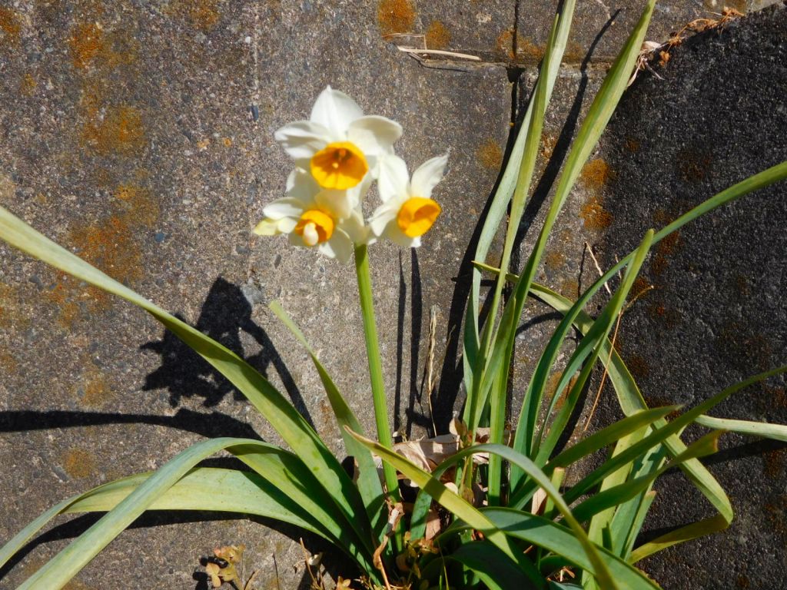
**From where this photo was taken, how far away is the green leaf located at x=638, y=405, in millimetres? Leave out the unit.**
339

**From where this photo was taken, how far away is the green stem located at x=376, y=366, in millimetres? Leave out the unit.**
299

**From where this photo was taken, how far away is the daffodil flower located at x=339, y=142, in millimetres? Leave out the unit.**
257

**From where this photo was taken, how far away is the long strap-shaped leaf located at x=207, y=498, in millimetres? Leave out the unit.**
302

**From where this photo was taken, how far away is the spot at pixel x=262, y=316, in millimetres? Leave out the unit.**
331

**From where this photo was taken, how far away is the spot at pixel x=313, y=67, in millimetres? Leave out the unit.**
338

